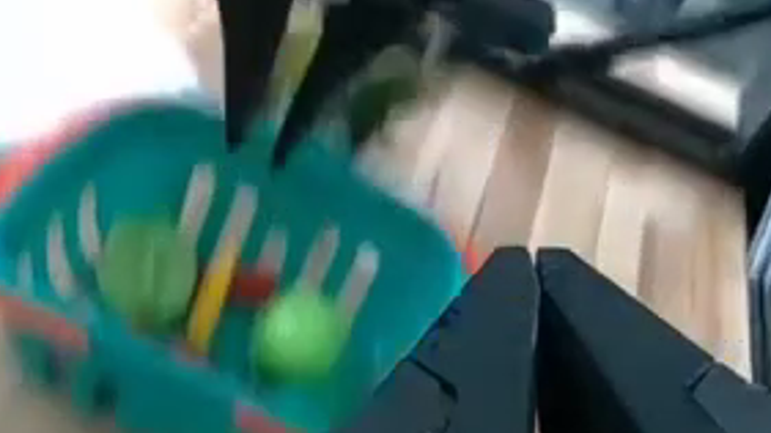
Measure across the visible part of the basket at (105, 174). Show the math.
Actual span ≈ 15.7 cm
Edges: (81, 409), (277, 170)
Span in pixels = √((277 - 81)² + (409 - 170)²) = 309 px
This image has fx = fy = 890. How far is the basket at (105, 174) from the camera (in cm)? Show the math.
Distance from the camera = focal length × actual span / span in pixels = 890 × 15.7 / 309 = 45.2 cm
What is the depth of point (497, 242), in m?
0.638
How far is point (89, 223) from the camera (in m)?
0.489
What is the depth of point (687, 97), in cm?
86.4
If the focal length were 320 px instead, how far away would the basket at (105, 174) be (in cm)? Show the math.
Distance from the camera = focal length × actual span / span in pixels = 320 × 15.7 / 309 = 16.3 cm
